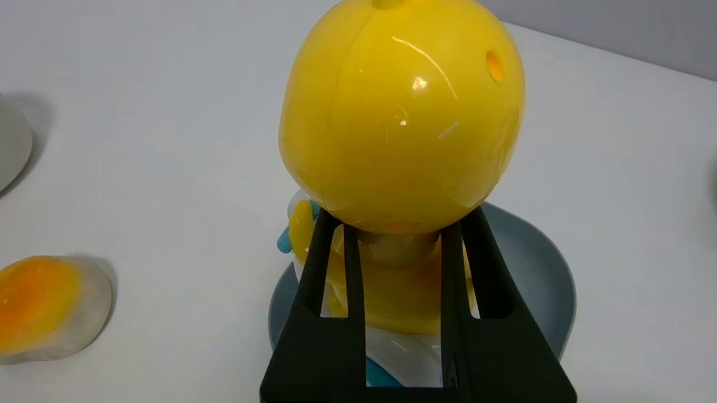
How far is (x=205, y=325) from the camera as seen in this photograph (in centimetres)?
23.0

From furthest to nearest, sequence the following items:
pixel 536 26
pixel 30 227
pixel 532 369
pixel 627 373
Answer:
1. pixel 536 26
2. pixel 30 227
3. pixel 627 373
4. pixel 532 369

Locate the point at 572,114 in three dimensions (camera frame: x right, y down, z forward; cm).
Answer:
(15.7, -6.4, 29.7)

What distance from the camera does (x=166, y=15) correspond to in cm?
42.3

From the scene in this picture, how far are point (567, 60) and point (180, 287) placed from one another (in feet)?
1.098

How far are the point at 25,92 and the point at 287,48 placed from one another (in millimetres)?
244

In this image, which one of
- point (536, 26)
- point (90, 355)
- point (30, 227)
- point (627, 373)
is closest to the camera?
point (627, 373)

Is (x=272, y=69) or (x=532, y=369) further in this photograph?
(x=272, y=69)

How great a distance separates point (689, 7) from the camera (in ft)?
0.887

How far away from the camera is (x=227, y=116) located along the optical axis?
12.86 inches

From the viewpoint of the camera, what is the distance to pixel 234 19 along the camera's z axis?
407mm

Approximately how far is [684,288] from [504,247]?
9.8 centimetres

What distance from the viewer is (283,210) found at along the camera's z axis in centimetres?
27.0

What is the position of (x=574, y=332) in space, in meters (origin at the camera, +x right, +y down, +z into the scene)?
(0.114, 0.069, 0.210)

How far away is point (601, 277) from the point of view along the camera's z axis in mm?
226

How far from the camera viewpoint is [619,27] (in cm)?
30.5

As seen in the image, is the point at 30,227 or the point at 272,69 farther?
the point at 272,69

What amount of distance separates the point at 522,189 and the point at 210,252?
205 mm

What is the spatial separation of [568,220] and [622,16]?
0.558ft

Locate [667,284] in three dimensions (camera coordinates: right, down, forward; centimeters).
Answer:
(17.1, 4.6, 22.1)

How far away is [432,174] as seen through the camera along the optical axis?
8.0 centimetres

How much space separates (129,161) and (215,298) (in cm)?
14.4

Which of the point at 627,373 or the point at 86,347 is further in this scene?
the point at 86,347
